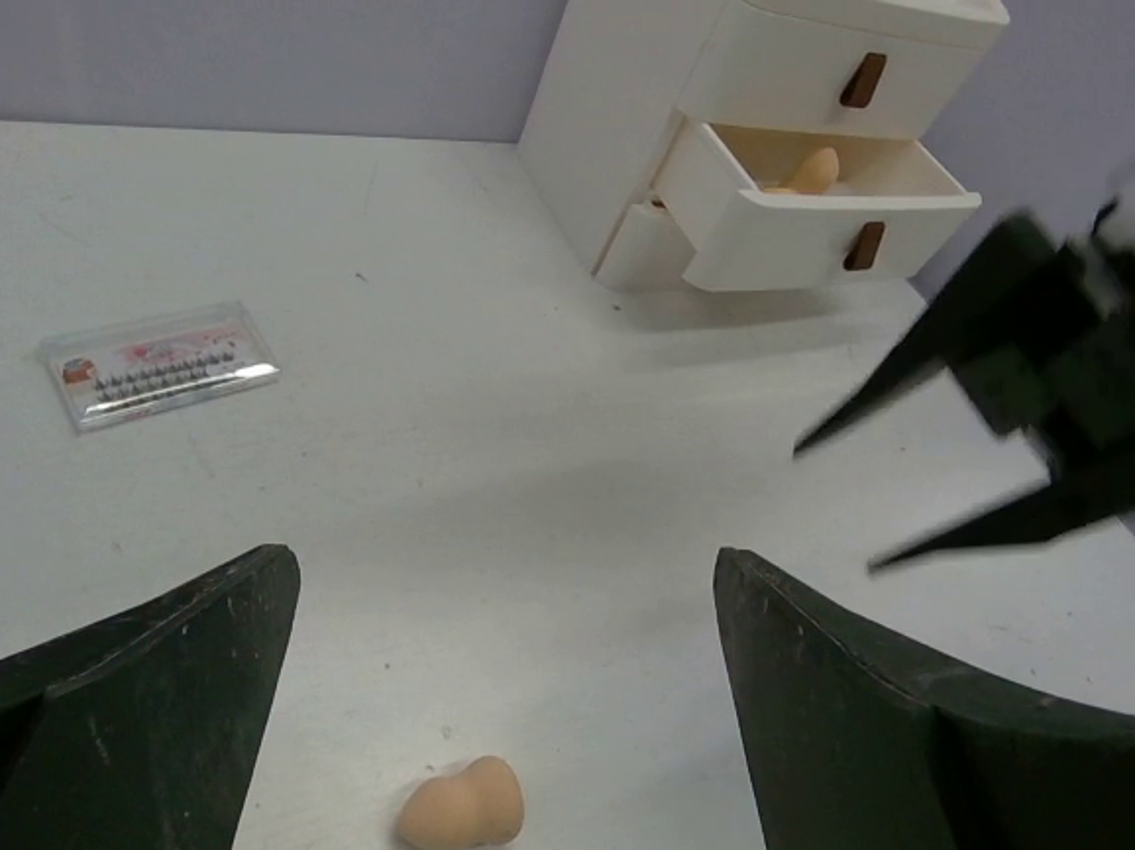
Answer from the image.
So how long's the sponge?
About 2.2 inches.
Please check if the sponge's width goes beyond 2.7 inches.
no
